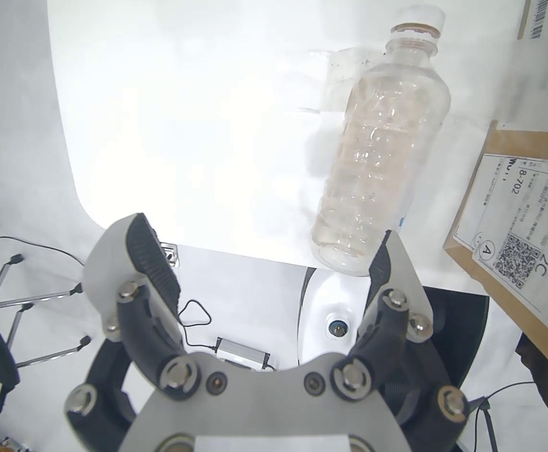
Depth of the spot at (x=280, y=237) from the viewer?
(A) 4.7 in
(B) 9.7 in
B
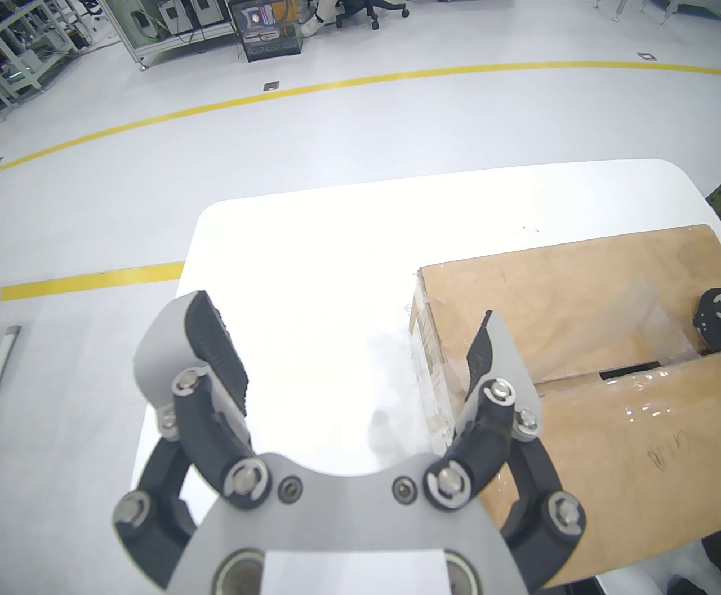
Depth of the spot at (x=306, y=140) from the viewer?
(A) 114.5 in
(B) 33.8 in
(C) 62.2 in
(D) 210.5 in
C
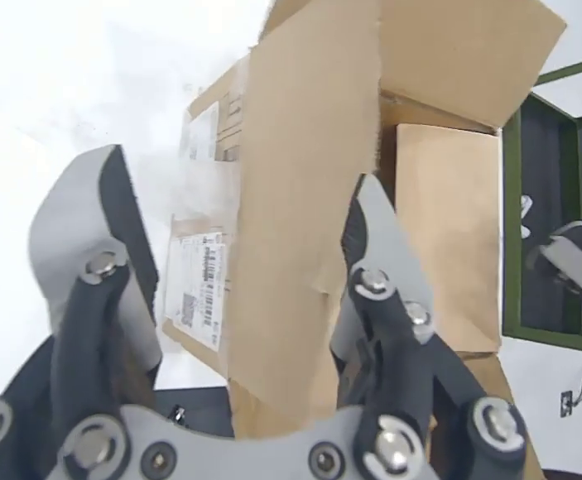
Depth of the spot at (x=315, y=279) from the viewer?
(A) 16.9 in
(B) 24.8 in
(C) 11.6 in
(D) 7.9 in
D
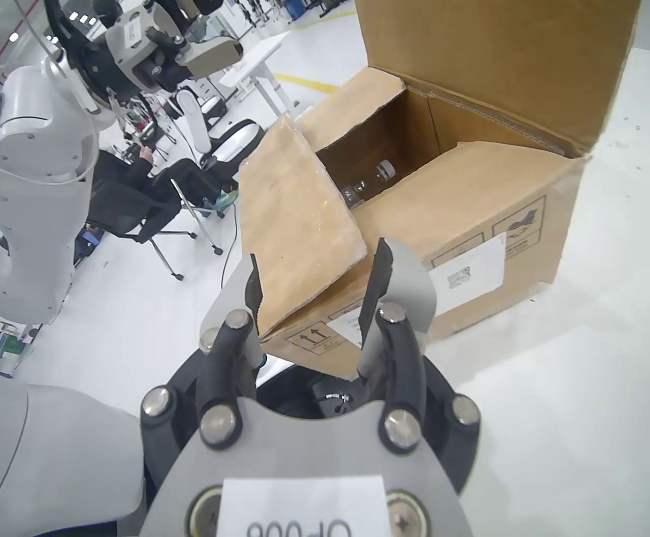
Depth of the spot at (x=575, y=281) from the viewer?
(A) 3.8 in
(B) 8.3 in
B
